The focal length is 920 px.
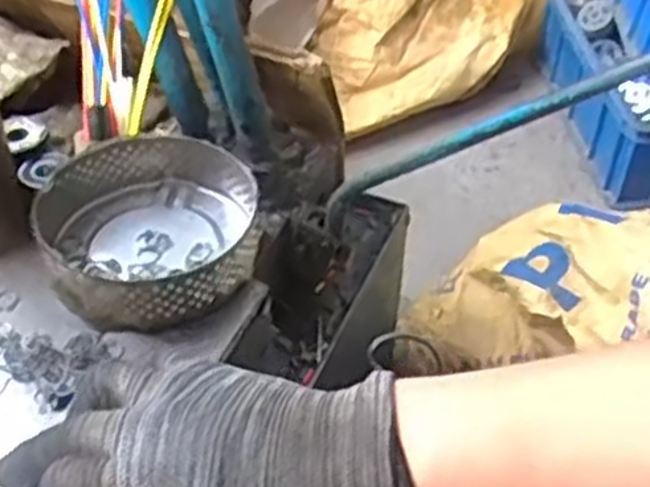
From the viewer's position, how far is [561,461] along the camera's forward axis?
0.365 meters

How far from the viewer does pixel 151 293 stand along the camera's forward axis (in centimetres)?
49.6

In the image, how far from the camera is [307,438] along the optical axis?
392mm

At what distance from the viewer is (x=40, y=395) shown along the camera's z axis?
1.595ft

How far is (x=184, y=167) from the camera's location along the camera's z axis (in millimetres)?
593

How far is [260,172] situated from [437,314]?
1.291 ft

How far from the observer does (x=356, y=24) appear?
1343mm

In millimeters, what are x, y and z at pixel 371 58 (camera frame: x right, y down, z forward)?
(67, -264, 1302)

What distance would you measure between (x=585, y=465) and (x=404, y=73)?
1057 mm

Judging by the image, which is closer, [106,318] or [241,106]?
[106,318]

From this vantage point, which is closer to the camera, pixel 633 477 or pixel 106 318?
pixel 633 477

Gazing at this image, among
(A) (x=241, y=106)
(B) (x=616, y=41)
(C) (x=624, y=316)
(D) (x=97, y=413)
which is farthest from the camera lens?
(B) (x=616, y=41)

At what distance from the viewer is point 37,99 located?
2.585ft

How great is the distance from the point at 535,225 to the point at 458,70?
43.2 cm

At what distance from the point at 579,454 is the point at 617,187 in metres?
0.977

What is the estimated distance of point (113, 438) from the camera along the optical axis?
400mm

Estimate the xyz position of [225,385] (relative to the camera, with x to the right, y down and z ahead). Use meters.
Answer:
(-0.045, 0.064, 0.416)

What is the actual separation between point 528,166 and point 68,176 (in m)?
0.890

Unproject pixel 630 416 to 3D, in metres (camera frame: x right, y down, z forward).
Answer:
(0.121, 0.068, 0.358)

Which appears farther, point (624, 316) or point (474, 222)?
point (474, 222)

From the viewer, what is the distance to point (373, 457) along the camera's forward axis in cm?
38.2

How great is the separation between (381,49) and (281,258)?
695 millimetres

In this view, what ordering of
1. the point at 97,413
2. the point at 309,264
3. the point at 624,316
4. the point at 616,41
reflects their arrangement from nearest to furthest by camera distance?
the point at 97,413 < the point at 309,264 < the point at 624,316 < the point at 616,41
